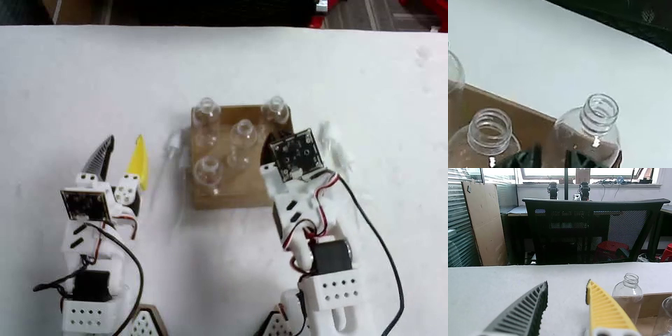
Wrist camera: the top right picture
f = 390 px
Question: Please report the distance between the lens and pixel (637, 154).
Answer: Estimated at 34.3 cm.

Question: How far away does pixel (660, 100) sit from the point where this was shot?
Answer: Maybe 40.3 cm.

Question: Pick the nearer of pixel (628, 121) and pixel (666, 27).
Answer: Pixel (628, 121) is nearer.

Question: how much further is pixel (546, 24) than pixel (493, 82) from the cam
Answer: Depth difference is 8.6 cm.

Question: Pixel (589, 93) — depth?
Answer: 38.5 cm.

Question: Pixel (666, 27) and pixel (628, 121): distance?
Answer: I'd say 28.7 cm.

